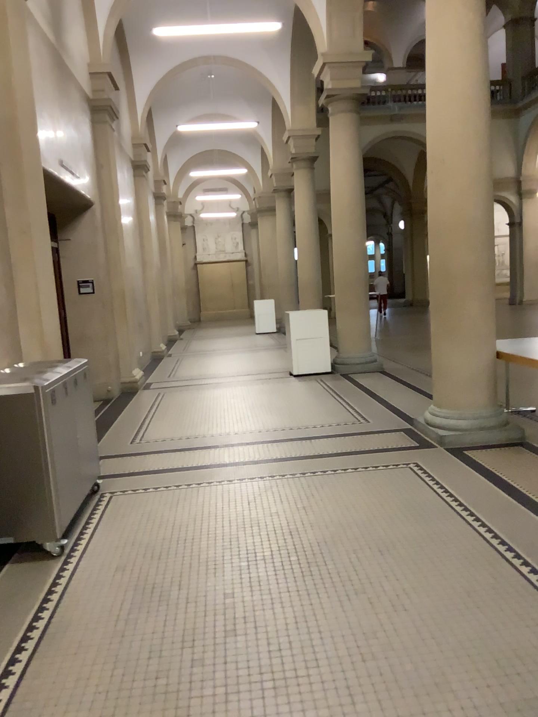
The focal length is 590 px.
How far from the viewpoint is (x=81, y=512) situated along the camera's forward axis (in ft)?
12.8

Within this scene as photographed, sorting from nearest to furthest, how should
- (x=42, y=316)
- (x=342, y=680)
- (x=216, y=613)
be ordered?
(x=342, y=680) < (x=216, y=613) < (x=42, y=316)

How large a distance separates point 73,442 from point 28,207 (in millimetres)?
1953

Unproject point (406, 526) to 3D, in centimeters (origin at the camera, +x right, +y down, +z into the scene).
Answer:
(79, 99, 345)

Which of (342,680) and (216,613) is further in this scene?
(216,613)

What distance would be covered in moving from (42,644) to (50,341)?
115 inches

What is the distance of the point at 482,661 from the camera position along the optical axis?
2250 millimetres

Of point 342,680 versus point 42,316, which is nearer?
point 342,680

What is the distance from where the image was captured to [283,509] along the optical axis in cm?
384

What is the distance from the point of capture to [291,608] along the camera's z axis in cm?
269

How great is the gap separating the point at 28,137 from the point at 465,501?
411cm

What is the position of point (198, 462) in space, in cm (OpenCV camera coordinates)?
(-57, 85, 479)

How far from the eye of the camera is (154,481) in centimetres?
452

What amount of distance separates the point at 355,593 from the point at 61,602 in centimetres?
142

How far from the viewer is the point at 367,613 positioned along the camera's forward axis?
261 centimetres

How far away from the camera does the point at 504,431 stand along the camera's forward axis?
4973mm

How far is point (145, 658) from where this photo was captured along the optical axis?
2402 mm

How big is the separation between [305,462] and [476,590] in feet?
6.97

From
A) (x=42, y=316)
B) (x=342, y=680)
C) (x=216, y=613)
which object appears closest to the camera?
(x=342, y=680)

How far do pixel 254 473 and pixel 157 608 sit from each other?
187 cm

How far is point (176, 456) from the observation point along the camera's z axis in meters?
4.89

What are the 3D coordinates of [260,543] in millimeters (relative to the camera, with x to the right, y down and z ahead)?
(-54, 1062, 3377)
